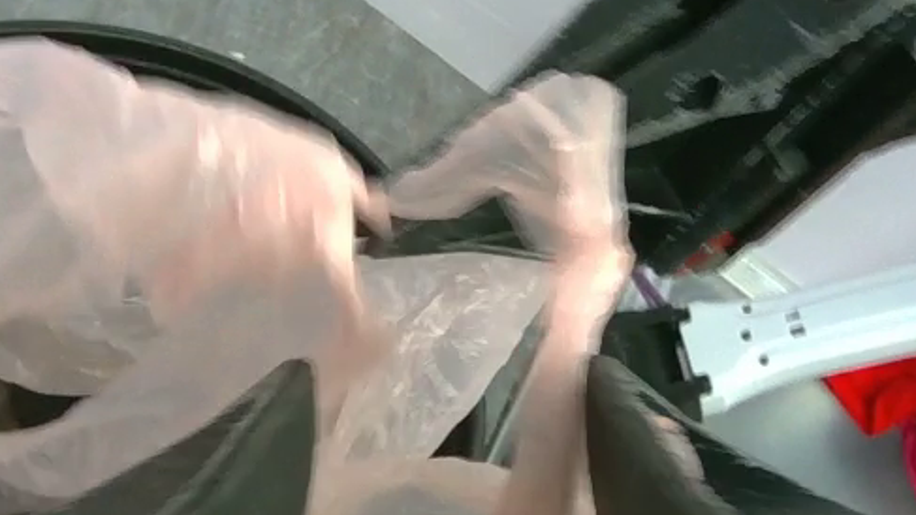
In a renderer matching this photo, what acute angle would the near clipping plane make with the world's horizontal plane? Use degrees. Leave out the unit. 40
